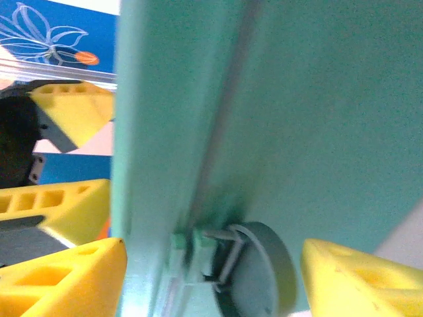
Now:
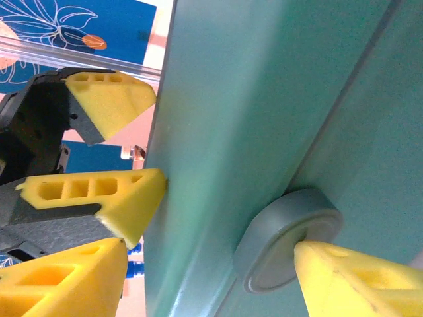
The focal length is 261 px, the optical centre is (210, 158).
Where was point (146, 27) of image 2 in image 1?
hidden
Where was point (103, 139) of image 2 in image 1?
[76, 147]
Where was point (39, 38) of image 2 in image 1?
[35, 58]
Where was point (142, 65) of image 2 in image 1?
hidden
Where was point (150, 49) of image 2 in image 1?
hidden
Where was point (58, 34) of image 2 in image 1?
[52, 53]
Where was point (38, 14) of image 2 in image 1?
[31, 35]
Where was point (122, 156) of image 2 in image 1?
hidden
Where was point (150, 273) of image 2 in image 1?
hidden
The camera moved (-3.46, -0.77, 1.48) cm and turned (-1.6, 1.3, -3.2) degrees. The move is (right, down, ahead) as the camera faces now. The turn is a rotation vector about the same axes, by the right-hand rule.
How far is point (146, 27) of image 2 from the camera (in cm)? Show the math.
Same point in image 1: hidden, so can't triangulate
Depth ≈ 62.3 cm
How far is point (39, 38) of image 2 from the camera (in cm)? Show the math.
Same point in image 1: (35, 58)
Lens distortion: small
Corrected for the turn = (35, 58) rotated by (1.6, -1.3, 3.2) degrees = (30, 38)
Shift in x = 30 − 39 = -9 px, too small to triangulate
Depth ≈ 66.4 cm
